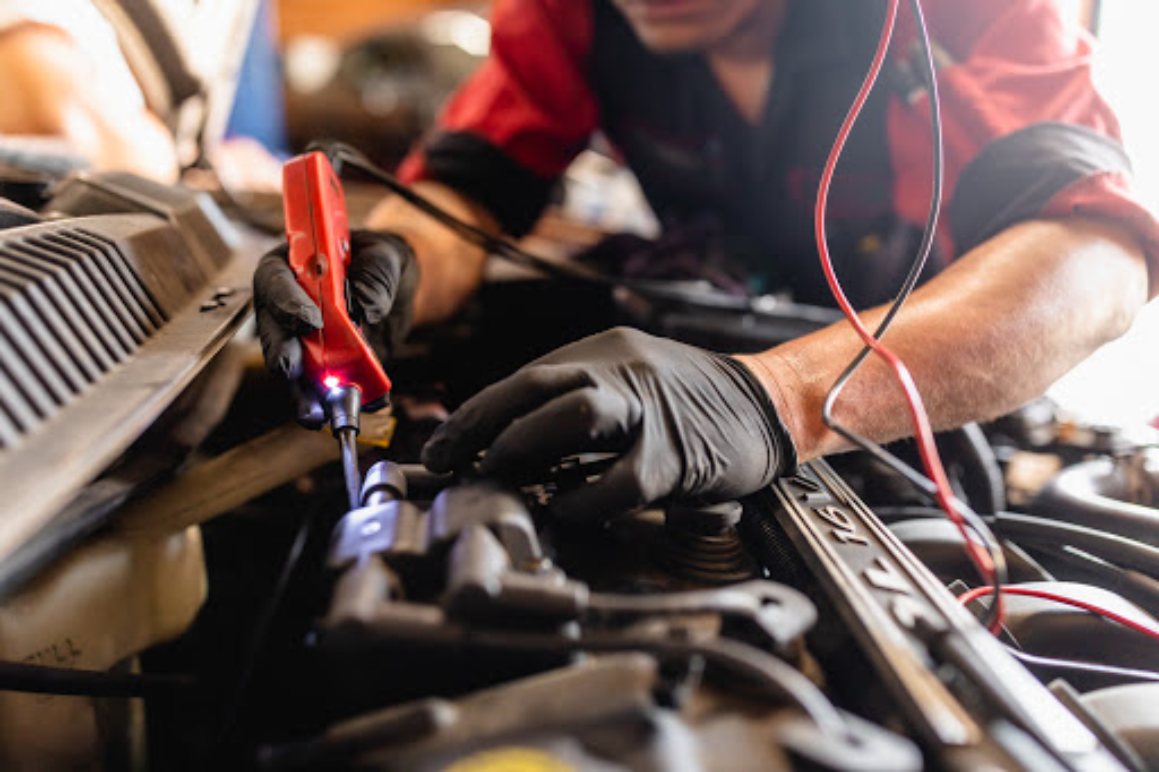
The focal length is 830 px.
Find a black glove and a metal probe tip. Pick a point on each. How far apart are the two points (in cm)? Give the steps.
Black glove: at (632, 419), depth ≈ 42.6 cm
Metal probe tip: at (347, 435), depth ≈ 47.5 cm
Gap in the image plane ≈ 16.0 cm
Depth gap = 47.5 - 42.6 = 4.9 cm
Distance = sqrt(gap in the image plane^2 + depth gap^2) = sqrt(16.0^2 + 4.9^2) = 16.7 cm
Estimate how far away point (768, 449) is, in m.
0.47
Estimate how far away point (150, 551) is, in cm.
50.7
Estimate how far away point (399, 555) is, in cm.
35.2
